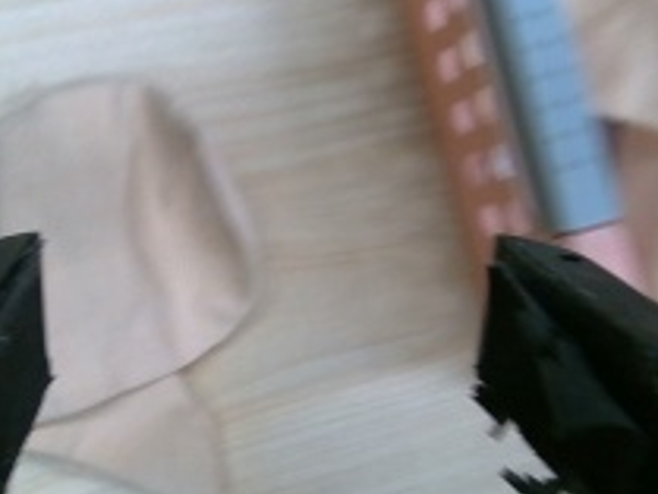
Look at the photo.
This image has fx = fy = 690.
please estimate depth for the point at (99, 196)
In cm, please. 18.4 cm.
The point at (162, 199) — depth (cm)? 20.2 cm.
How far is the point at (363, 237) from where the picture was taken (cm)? 21.8 cm.
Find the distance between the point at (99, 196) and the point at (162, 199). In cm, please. 2.3 cm.
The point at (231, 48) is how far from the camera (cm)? 20.8 cm.
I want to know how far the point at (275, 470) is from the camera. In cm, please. 21.1 cm.
